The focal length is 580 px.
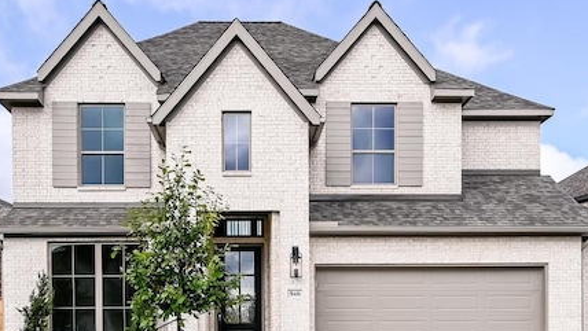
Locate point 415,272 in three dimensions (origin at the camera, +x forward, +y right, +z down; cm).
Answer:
(1302, 276, 244)

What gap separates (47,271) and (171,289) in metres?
5.41

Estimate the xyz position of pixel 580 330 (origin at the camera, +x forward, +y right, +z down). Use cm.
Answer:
(1272, 639, 368)

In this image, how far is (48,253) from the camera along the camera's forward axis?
1293 centimetres

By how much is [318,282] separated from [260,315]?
197cm

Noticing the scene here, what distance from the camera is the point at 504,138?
15.6 m

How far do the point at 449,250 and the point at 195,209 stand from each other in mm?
5935

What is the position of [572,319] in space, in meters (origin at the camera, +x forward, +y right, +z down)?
(12.73, 6.20, 3.43)

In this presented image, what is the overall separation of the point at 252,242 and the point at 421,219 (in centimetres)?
400

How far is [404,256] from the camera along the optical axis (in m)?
12.9

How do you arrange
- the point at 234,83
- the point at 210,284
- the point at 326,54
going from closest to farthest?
the point at 210,284 < the point at 234,83 < the point at 326,54

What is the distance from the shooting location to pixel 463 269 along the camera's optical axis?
42.8 feet

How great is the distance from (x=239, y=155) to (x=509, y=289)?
680 centimetres

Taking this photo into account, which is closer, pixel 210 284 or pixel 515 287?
pixel 210 284

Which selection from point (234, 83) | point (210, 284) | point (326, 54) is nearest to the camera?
point (210, 284)

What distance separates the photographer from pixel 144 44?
17171mm

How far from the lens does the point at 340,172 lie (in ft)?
47.0

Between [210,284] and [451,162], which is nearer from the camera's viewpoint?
[210,284]

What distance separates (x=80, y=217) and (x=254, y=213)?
4.05m

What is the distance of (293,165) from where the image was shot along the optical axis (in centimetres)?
1239

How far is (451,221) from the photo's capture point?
12984 mm

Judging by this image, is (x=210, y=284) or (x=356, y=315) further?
(x=356, y=315)

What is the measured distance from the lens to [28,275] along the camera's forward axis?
41.9 feet
